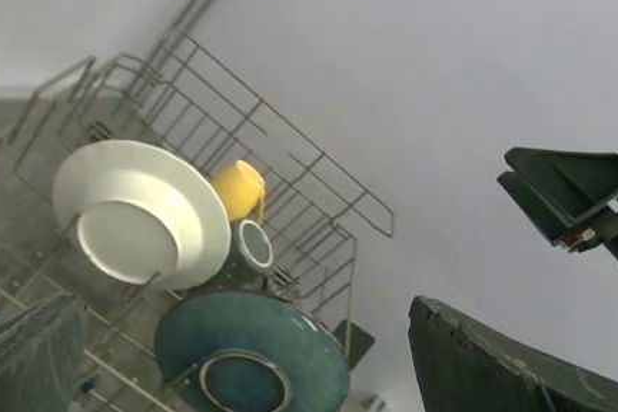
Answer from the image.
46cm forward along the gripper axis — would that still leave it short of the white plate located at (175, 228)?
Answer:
Nope.
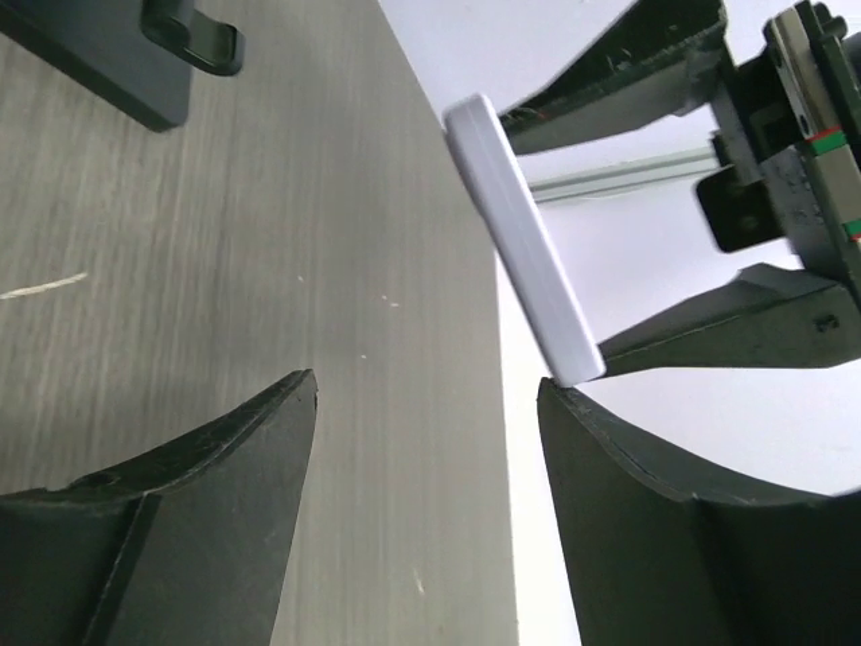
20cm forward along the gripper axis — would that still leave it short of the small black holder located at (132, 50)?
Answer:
Nope.
